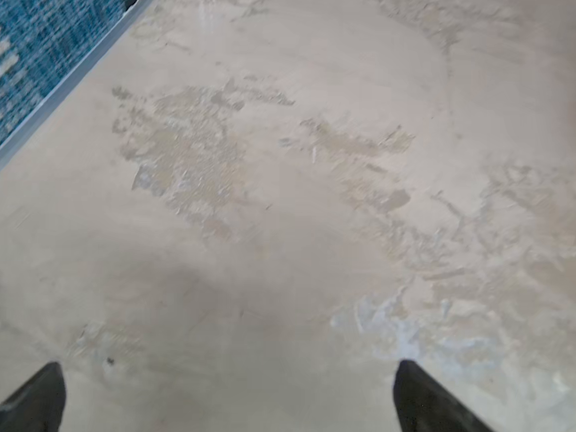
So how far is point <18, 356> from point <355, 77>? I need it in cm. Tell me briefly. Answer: A string stretched from point <18, 356> to point <355, 77> would measure 25.3 centimetres.
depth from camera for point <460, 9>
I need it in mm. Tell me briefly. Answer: Measured from the camera, point <460, 9> is 291 millimetres away.
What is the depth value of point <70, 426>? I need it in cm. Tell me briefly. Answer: The camera is separated from point <70, 426> by 13.7 centimetres.
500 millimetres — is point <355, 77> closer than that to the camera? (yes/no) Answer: Yes
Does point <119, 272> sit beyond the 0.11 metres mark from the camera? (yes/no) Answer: Yes
